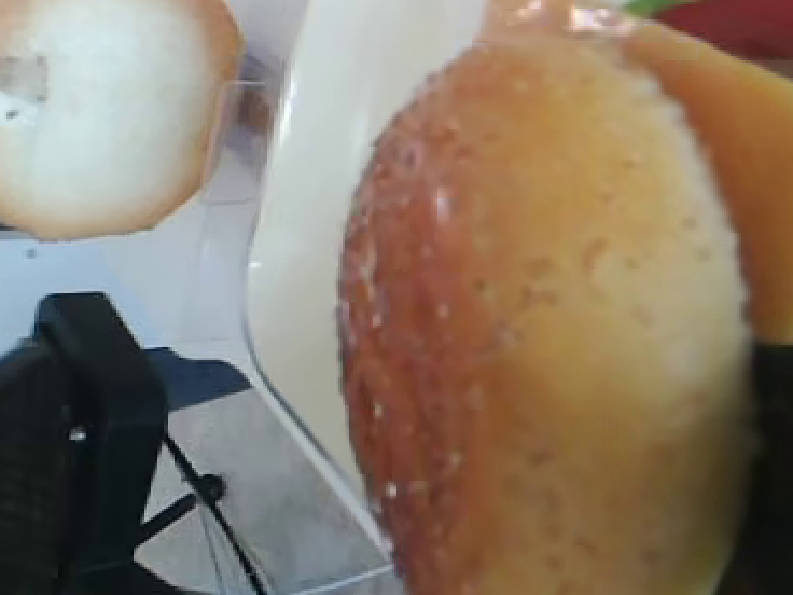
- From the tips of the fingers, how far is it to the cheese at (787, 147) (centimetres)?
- 5.4 centimeters
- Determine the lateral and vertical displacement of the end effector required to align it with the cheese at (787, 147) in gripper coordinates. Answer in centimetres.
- right: 4.5 centimeters / up: 2.9 centimeters
